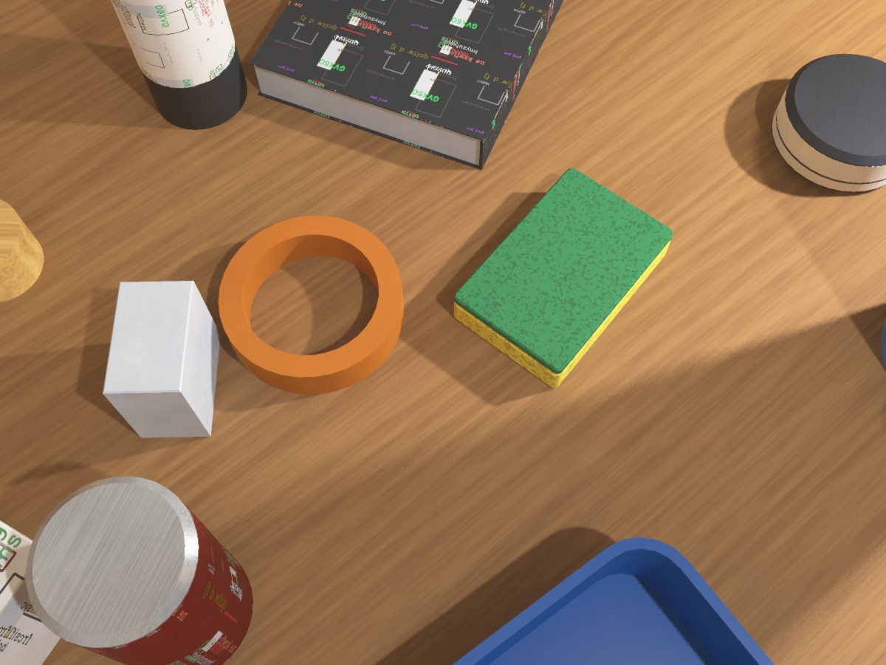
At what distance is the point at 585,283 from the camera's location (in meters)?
0.521

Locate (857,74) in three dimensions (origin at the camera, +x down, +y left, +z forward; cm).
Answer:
(-15.7, -25.2, 57.2)

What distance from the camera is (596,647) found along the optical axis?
1.502ft

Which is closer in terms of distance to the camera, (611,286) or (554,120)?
(611,286)

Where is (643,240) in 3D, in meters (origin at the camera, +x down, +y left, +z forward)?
(-0.052, -0.114, 0.532)

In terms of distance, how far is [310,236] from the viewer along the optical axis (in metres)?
0.539

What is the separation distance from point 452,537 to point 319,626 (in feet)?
0.261

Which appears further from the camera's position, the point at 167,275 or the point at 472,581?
the point at 167,275

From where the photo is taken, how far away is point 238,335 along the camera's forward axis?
0.510 m

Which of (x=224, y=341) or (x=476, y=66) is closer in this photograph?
(x=224, y=341)

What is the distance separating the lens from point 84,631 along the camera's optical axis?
0.348 meters

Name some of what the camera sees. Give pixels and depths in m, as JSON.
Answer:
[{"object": "can", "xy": [137, 577], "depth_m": 0.356}]

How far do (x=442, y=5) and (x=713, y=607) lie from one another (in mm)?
401

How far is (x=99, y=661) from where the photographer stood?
0.459m

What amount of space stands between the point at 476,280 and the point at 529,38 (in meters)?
0.175

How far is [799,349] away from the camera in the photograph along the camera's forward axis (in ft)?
1.740

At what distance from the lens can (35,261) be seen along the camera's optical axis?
547 mm

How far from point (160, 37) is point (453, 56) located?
6.91 inches
